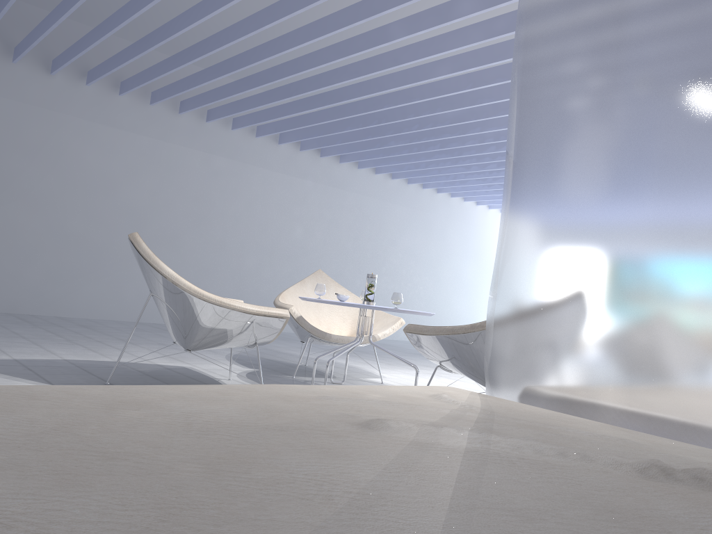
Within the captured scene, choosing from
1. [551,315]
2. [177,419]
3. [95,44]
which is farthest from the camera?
[95,44]

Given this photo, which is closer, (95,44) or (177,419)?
(177,419)

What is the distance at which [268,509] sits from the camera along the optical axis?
0.45 meters

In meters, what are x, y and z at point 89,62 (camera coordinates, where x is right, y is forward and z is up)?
(-2.83, 6.54, 2.17)

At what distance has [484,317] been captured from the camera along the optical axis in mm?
11137

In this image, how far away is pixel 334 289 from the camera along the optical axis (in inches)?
187

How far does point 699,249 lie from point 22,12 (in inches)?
268

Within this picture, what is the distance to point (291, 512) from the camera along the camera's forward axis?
1.48ft

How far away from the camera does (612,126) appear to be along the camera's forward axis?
131cm

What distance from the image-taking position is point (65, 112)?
640 cm

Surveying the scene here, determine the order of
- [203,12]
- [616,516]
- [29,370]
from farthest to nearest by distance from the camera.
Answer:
[203,12] → [29,370] → [616,516]

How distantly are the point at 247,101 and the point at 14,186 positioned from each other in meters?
2.50

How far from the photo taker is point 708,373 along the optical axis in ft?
3.68

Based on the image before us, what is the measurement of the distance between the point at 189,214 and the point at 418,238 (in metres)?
3.96

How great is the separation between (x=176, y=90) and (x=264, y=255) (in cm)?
243

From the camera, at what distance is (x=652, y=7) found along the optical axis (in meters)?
1.27

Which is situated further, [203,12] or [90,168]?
[90,168]

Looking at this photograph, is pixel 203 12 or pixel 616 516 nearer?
pixel 616 516

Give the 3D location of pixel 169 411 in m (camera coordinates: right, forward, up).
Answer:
(-0.22, 0.74, -0.17)

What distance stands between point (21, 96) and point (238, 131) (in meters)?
2.44

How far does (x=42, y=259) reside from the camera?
6.31 metres

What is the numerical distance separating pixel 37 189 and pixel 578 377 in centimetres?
630

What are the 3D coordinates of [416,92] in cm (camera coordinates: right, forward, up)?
(56, 576, 163)
